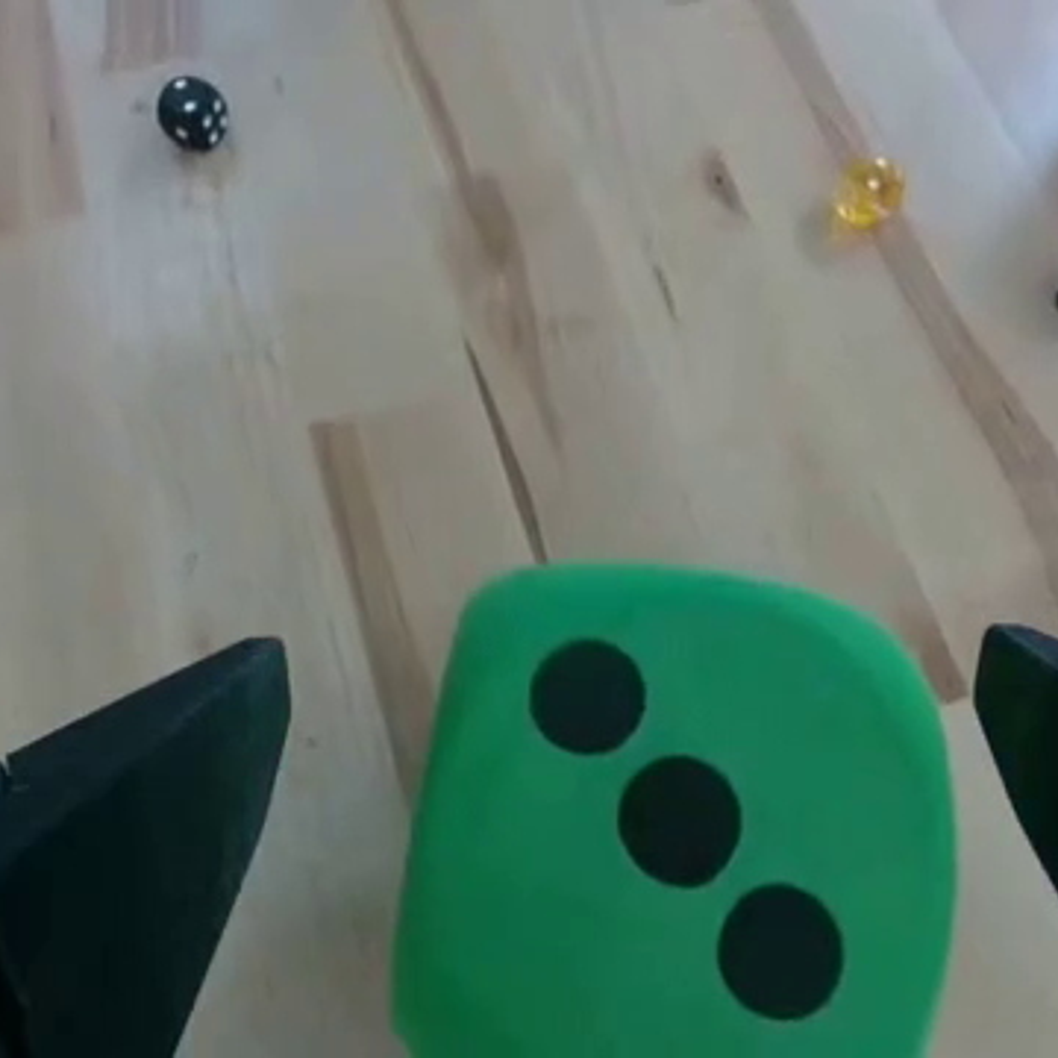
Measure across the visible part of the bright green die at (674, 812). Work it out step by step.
Actual size: about 7.6 cm
Opposite edges: (418, 812), (950, 812)
Apparent size = 950 - 418 = 532 px
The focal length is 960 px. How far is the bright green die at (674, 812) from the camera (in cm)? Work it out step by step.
Depth = focal length * actual size / apparent size = 960 * 7.6 / 532 = 13.7 cm
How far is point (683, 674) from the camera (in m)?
0.14
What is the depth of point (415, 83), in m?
0.28
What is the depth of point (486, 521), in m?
0.23
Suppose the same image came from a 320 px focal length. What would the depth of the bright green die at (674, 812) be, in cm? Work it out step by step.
Depth = focal length * actual size / apparent size = 320 * 7.6 / 532 = 4.6 cm
